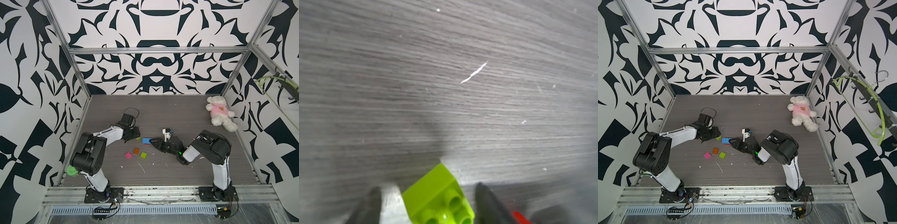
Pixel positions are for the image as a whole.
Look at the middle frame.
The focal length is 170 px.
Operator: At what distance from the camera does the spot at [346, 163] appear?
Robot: I'd say 8.5 centimetres.
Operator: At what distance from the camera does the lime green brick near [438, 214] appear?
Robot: I'd say 9.6 centimetres.
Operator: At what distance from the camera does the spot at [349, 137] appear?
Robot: I'd say 8.4 centimetres.
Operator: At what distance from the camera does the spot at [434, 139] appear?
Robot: I'd say 10.9 centimetres.
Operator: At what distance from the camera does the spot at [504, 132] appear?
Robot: I'd say 13.6 centimetres.
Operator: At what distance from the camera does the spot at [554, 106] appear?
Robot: I'd say 16.0 centimetres.
